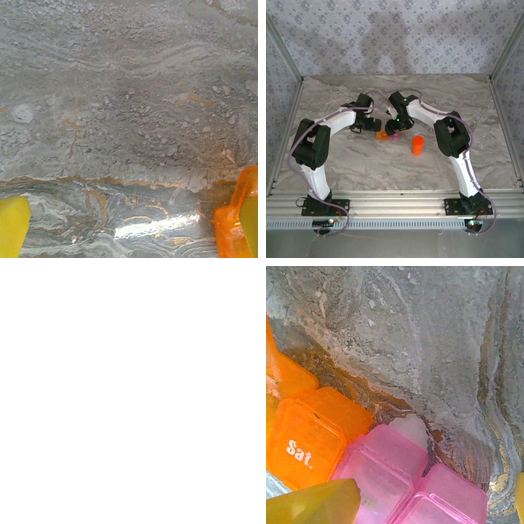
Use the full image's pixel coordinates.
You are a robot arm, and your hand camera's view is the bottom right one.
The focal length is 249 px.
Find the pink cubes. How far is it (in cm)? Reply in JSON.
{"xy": [387, 472], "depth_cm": 8.6}
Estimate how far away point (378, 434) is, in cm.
9.5
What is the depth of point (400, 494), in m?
0.086
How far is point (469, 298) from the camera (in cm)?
8.2
